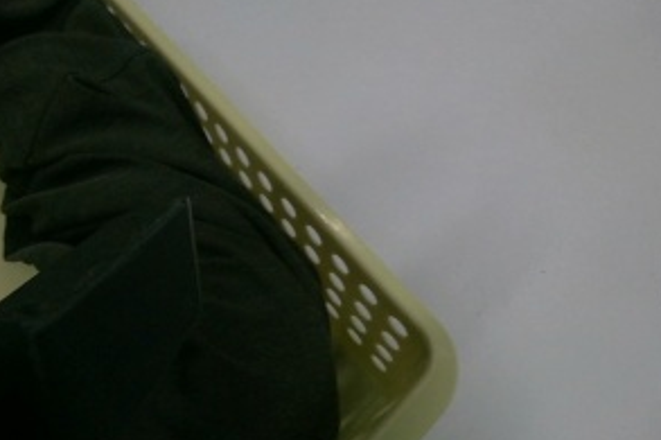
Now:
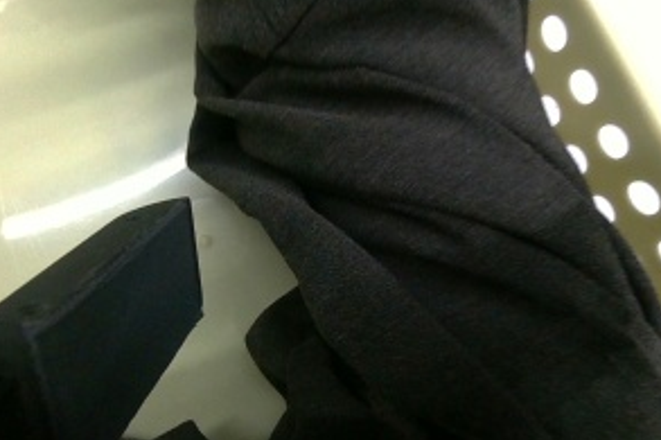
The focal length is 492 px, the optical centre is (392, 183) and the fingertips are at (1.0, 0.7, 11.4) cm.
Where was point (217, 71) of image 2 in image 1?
[12, 190]
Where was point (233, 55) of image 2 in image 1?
[12, 175]
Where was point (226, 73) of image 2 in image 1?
[15, 189]
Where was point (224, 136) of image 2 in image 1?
[22, 230]
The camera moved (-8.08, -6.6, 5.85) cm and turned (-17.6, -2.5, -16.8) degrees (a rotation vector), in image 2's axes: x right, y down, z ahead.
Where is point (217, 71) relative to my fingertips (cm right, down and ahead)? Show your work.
Match in image 1: (12, 190)
Lens distortion: small
With the camera's turn undone = (12, 190) rotated by (17.6, 2.5, 16.8) degrees = (54, -76)
Shift in x = 54 − 217 = -163 px
Pixels from centre = 54 − 392 = -338 px
Depth = (focal length × move right − pixels from centre × move ahead) ÷ shift = (492 × (-8.08) − (-338) × 5.85) ÷ (-163) = (-3975.36 − (-1977.3)) ÷ (-163) = -1998.06 ÷ (-163) = 12.3 cm
Right of the camera = (x − centre x) × depth ÷ focal length = (217 − 392) × 12.3 ÷ 492 = -4.4 cm
Down from the camera = (y − centre y) × depth ÷ focal length = (71 − 183) × 12.3 ÷ 492 = -2.8 cm
From the fingertips = (right, down, depth) − fingertips = (-4.4, -2.8, 12.3) − (1.0, 0.7, 11.4) = (-5.4, -3.5, 0.9) cm
Between the fingers? no
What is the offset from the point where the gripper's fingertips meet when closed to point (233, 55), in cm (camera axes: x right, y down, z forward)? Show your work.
Match in image 1: (12, 175)
Lens distortion: small
With the camera's turn undone = (12, 175) rotated by (17.6, 2.5, 16.8) degrees = (55, -93)
Shift in x = 55 − 233 = -178 px
Pixels from centre = 55 − 392 = -337 px
Depth = (focal length × move right − pixels from centre × move ahead) ÷ shift = (492 × (-8.08) − (-337) × 5.85) ÷ (-178) = (-3975.36 − (-1971.45)) ÷ (-178) = -2003.91 ÷ (-178) = 11.3 cm
Right of the camera = (x − centre x) × depth ÷ focal length = (233 − 392) × 11.3 ÷ 492 = -3.7 cm
Down from the camera = (y − centre y) × depth ÷ focal length = (55 − 183) × 11.3 ÷ 492 = -2.9 cm
From the fingertips = (right, down, depth) − fingertips = (-3.7, -2.9, 11.3) − (1.0, 0.7, 11.4) = (-4.7, -3.6, -0.1) cm
Between the fingers? no
